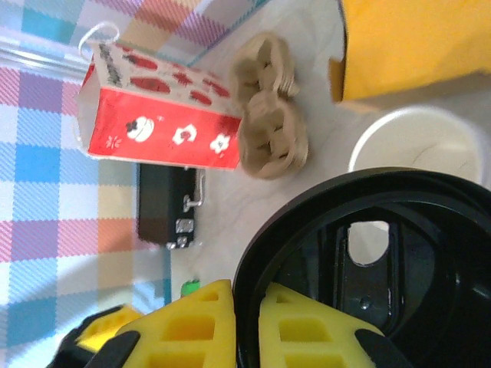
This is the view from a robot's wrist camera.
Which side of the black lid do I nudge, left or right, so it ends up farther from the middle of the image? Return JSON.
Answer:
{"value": "left"}
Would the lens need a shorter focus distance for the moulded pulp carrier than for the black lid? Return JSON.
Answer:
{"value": "no"}
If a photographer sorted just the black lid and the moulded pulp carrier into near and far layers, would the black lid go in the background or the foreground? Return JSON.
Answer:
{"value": "the foreground"}
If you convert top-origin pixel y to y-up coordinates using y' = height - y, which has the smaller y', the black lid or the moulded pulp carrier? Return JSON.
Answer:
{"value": "the black lid"}
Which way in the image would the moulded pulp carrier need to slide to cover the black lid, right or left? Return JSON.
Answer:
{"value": "right"}
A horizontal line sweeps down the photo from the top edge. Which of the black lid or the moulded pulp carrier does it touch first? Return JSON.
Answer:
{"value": "the moulded pulp carrier"}
